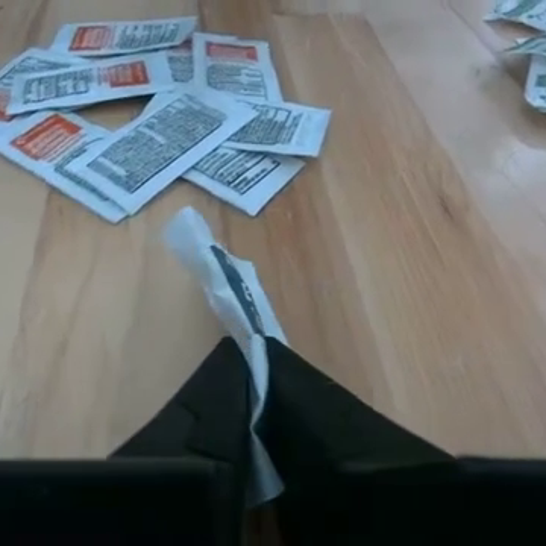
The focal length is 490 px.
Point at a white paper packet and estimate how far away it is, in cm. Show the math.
Pixel: (114, 37)
Edges: (53, 41), (189, 33)
Size in the image = √((189 - 53)² + (41 - 33)²) = 136 px
Real size ≈ 6.2 cm
Depth = focal length × real size / size in the image = 490 × 6.2 / 136 = 22.3 cm
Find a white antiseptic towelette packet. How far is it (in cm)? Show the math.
Pixel: (128, 76)
Edges: (11, 96), (168, 69)
Size in the image = √((168 - 11)² + (96 - 69)²) = 159 px
Real size ≈ 6.1 cm
Depth = focal length × real size / size in the image = 490 × 6.1 / 159 = 18.8 cm
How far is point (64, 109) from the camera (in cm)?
18.0
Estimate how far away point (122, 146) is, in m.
0.162
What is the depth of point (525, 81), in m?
0.192
